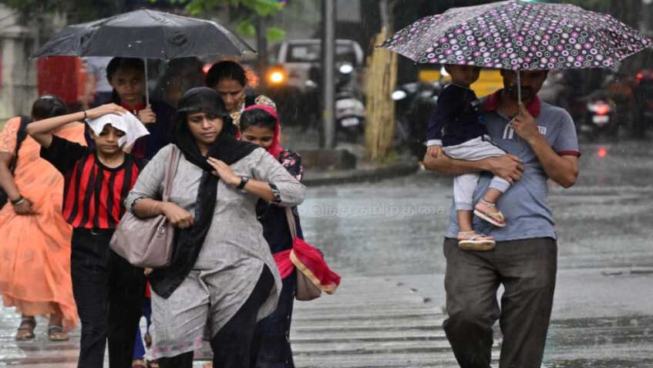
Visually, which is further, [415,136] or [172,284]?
[415,136]

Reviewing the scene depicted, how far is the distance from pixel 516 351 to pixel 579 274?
40.1 feet

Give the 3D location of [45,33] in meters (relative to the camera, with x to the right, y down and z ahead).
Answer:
(-5.47, -2.93, 63.85)

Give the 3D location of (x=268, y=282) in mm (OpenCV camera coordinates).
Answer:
(-252, 431, 14283)

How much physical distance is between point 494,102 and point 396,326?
678 cm

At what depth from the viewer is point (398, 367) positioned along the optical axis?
18.2 meters

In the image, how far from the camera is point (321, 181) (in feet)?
154

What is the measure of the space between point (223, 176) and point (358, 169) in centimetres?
3635

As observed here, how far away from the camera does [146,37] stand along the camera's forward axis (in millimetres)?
15659

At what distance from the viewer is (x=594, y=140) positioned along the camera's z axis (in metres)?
64.4

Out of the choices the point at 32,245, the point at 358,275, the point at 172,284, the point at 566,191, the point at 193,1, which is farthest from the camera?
the point at 193,1

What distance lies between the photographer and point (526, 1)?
589 inches

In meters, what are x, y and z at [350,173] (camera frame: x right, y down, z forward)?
(0.35, -0.16, 48.47)

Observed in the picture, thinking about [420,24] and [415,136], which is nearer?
[420,24]

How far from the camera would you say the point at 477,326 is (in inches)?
570

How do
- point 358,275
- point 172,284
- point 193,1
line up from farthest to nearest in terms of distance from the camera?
1. point 193,1
2. point 358,275
3. point 172,284

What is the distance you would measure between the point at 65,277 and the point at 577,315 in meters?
3.62

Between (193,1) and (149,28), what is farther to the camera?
(193,1)

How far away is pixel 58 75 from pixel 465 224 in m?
36.1

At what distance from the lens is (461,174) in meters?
14.6

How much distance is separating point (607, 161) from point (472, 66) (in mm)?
37710

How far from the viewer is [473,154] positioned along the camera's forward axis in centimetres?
1442

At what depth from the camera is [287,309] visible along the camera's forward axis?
1561 centimetres
